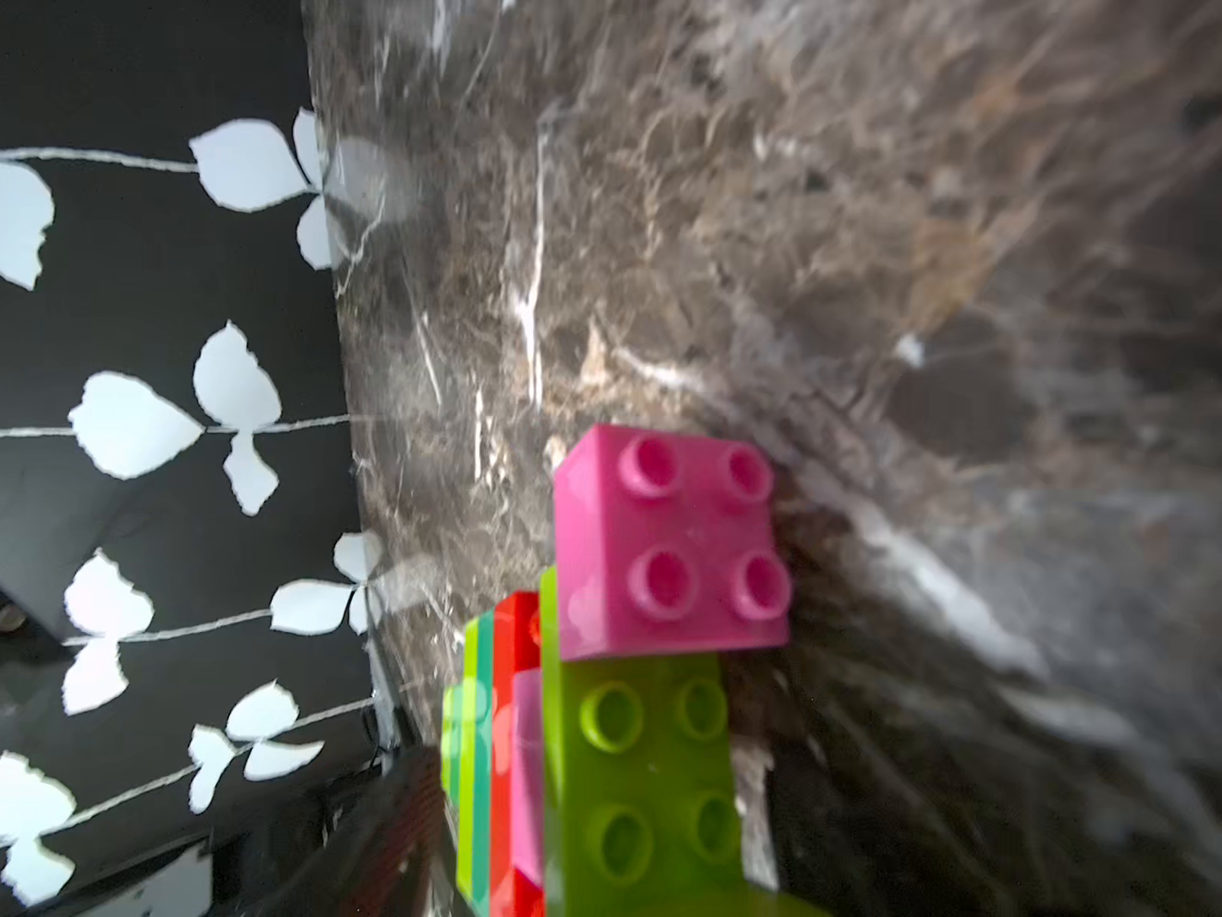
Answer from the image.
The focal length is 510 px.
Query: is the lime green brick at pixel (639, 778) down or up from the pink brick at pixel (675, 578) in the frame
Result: down
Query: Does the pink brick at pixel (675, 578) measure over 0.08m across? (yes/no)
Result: no
